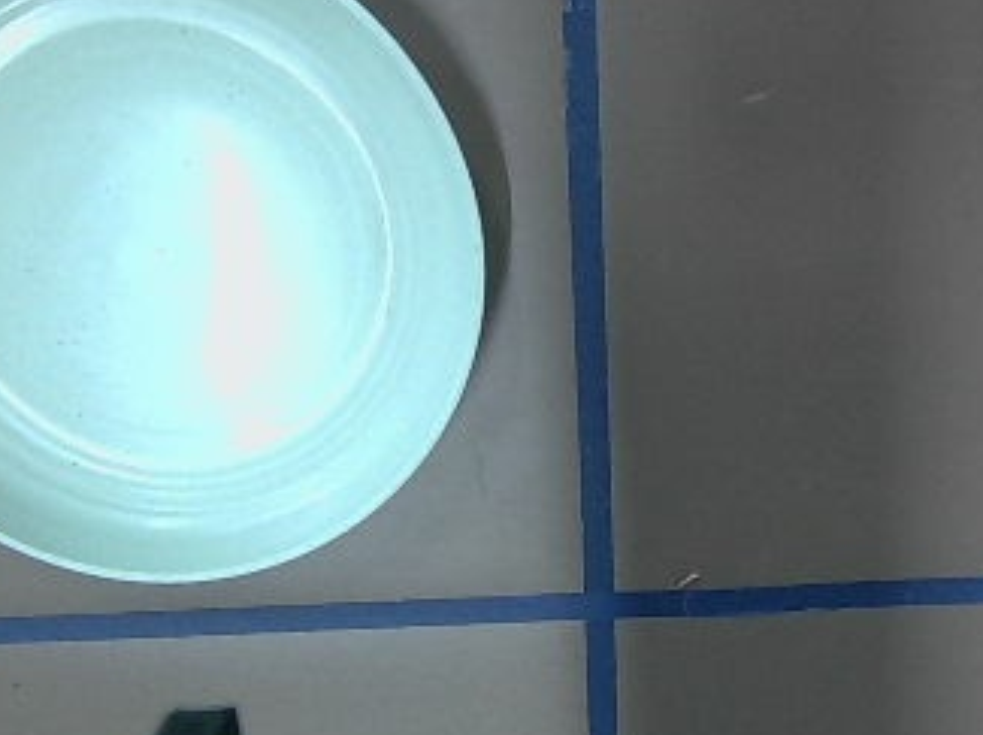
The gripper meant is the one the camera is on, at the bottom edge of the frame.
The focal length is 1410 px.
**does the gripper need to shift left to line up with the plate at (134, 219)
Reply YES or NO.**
YES

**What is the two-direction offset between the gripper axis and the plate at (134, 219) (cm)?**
Shift 14.7 cm left and 3.3 cm up.

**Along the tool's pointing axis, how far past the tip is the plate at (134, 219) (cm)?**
The plate at (134, 219): 27.3 cm.

